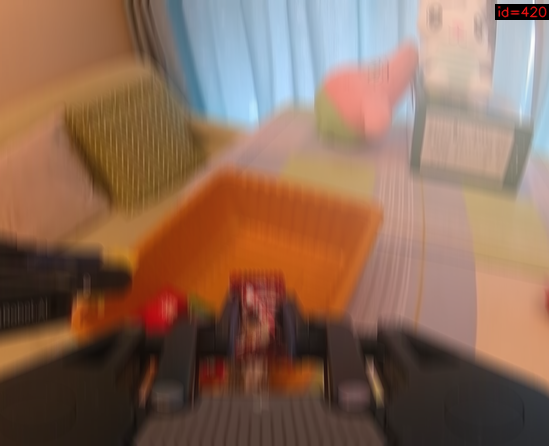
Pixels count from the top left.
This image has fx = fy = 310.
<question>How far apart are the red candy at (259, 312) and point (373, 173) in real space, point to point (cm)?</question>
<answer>41.8 cm</answer>
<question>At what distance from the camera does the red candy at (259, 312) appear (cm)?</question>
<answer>13.4 cm</answer>
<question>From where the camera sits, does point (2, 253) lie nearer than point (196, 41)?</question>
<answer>yes</answer>
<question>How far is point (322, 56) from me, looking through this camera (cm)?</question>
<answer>82.7 cm</answer>
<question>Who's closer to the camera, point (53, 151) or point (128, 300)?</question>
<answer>point (128, 300)</answer>
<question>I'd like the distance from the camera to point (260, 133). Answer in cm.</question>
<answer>63.9 cm</answer>
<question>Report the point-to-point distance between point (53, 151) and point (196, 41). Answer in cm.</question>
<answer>71.0 cm</answer>
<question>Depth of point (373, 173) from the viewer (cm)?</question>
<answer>49.8 cm</answer>
